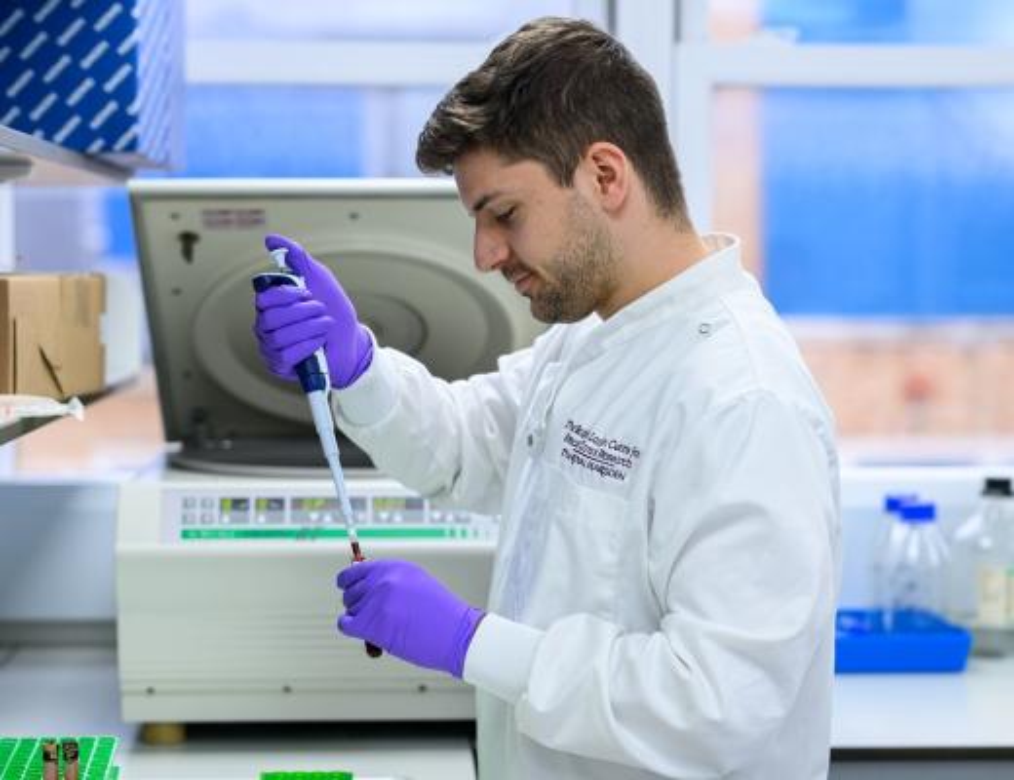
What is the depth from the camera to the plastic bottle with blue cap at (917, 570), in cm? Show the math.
Edge pixels: (914, 500), (911, 611)
True span parallel to the image plane ≈ 18.6 cm
Span in the image = √((914 − 911)² + (611 − 500)²) = 111 px
Focal length ≈ 1490 px
Depth = focal length × true span ÷ span in the image = 1490 × 18.6 ÷ 111 = 249.7 cm
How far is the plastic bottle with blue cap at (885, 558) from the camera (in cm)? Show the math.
Edge pixels: (901, 493), (873, 607)
True span parallel to the image plane ≈ 20.0 cm
Span in the image = √((901 − 873)² + (607 − 493)²) = 117 px
Depth = focal length × true span ÷ span in the image = 1490 × 20.0 ÷ 117 = 254.7 cm
